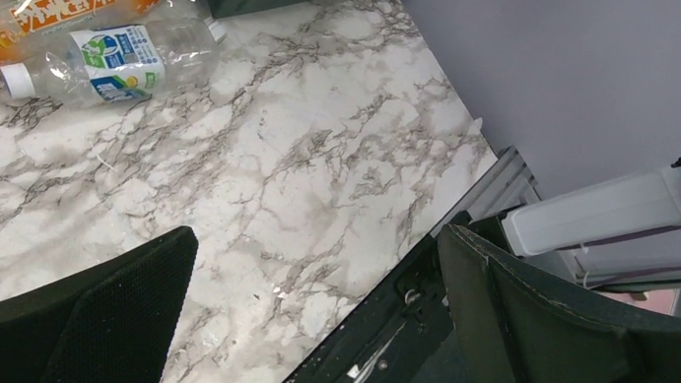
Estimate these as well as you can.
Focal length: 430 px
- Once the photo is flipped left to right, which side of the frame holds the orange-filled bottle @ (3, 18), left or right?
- Right
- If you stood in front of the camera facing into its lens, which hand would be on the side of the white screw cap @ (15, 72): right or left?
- Right
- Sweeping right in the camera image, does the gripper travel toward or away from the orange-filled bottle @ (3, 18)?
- Away from
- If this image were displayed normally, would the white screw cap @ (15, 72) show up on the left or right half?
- Left
